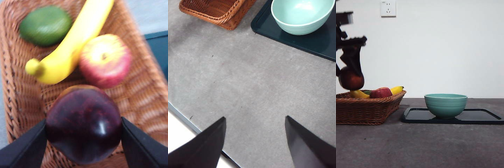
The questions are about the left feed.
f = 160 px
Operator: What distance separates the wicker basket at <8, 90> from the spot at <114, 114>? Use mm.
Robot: Roughly 143mm.
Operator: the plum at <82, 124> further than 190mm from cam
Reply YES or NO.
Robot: NO.
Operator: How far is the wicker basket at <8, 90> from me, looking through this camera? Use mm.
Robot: Roughly 192mm.
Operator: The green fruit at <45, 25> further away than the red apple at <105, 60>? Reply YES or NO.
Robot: YES.
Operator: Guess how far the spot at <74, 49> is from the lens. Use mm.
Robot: Roughly 222mm.
